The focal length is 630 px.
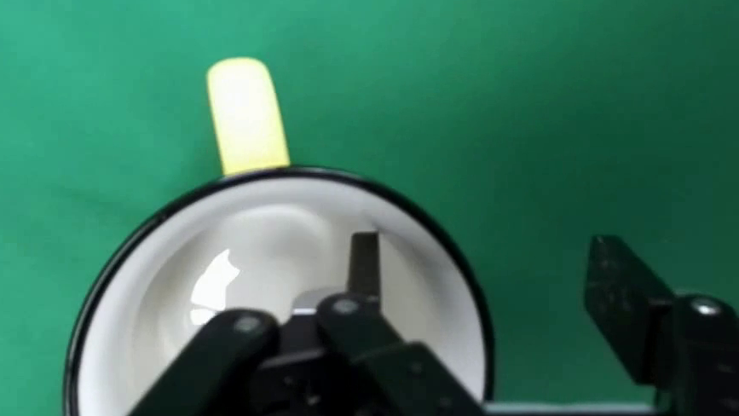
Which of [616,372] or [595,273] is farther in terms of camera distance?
[616,372]

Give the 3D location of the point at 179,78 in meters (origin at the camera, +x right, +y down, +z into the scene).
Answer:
(-0.063, -0.043, 0.209)

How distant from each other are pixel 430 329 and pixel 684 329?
8.7 centimetres

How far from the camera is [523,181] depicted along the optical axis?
233 mm

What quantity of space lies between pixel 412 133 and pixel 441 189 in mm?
23

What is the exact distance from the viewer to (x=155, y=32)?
207 millimetres

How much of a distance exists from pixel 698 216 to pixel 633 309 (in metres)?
0.133

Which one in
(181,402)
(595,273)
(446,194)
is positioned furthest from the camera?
(446,194)

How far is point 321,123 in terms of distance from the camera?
21.8 centimetres

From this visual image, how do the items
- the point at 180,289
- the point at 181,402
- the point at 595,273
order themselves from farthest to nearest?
the point at 180,289 → the point at 595,273 → the point at 181,402

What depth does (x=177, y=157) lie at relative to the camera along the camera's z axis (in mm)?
209

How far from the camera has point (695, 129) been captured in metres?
0.247

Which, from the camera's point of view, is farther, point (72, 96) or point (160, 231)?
point (72, 96)

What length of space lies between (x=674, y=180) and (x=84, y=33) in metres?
0.222

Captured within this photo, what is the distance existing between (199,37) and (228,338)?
13.2 cm

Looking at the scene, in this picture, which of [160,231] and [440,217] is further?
[440,217]

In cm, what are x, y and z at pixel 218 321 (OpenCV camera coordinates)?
(-2.8, 2.1, 11.6)

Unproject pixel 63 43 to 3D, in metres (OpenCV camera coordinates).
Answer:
(-0.098, -0.053, 0.201)

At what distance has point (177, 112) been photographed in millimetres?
209

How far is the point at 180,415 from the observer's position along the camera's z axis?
9.2cm

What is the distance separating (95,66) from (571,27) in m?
0.171

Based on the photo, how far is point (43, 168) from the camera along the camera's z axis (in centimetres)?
20.1

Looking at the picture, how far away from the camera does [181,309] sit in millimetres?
196
